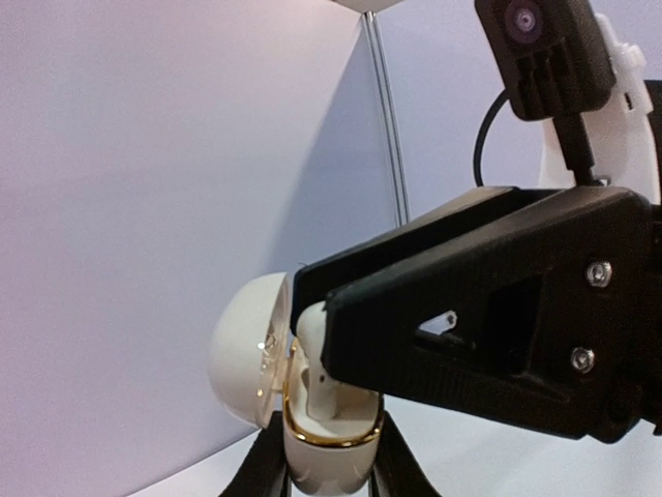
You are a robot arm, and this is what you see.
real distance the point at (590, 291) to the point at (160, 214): 55.4 centimeters
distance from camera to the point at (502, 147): 73.0 centimeters
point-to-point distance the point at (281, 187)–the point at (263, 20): 36.5 centimeters
